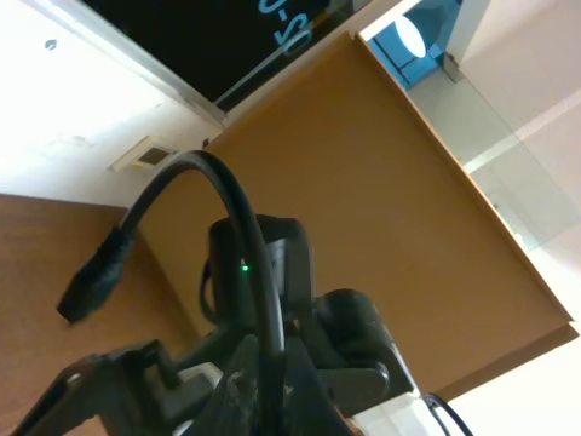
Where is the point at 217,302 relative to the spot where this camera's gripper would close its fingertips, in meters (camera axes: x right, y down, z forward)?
(-0.046, 0.023, 0.169)

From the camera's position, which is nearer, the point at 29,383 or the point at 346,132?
the point at 29,383

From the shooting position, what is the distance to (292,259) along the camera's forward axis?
258mm

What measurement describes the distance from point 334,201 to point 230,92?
40.6 cm

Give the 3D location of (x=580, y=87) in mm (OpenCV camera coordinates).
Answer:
(1215, -545, 1668)

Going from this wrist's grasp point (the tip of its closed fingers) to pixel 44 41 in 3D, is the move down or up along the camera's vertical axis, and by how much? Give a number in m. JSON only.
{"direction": "up", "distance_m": 0.279}

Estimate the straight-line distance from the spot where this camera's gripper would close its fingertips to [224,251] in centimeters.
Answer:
15.8

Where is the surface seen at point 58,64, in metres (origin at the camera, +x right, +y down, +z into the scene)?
(-0.351, -0.232, 0.580)

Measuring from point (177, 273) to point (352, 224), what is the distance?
520 millimetres

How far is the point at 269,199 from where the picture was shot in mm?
1058

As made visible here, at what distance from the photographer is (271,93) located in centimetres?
108.4

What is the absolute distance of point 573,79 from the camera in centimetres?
167.6

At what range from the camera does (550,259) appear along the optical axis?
1681 mm

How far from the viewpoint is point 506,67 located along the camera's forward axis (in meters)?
1.746

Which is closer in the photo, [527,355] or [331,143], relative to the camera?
[527,355]

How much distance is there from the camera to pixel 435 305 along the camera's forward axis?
91.3 cm

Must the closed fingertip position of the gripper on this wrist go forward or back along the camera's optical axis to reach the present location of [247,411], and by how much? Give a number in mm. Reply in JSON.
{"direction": "back", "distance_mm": 34}

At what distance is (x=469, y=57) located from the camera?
1.792 meters

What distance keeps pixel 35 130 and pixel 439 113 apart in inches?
65.06

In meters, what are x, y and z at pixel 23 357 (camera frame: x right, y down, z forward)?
(-0.419, 0.220, 0.599)

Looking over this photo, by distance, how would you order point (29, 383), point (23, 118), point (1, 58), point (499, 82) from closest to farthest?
point (1, 58), point (29, 383), point (23, 118), point (499, 82)

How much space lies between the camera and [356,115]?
3.335ft

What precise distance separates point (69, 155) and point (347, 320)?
2.358 feet

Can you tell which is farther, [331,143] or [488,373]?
[331,143]

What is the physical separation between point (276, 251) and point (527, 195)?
5.871 feet

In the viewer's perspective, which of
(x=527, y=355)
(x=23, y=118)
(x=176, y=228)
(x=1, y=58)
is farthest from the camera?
(x=176, y=228)

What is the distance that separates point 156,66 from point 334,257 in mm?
591
